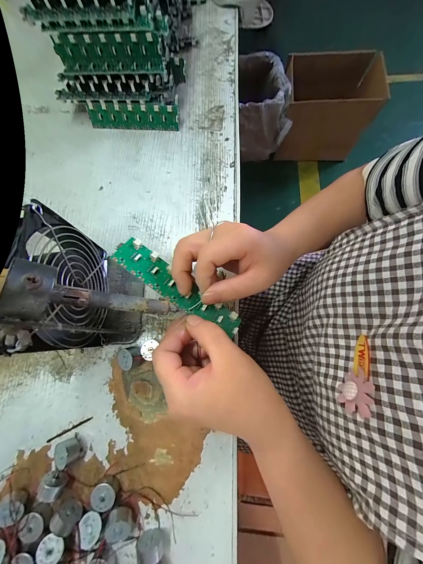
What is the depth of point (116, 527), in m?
0.198
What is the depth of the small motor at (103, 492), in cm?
21.4
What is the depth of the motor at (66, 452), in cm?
22.2
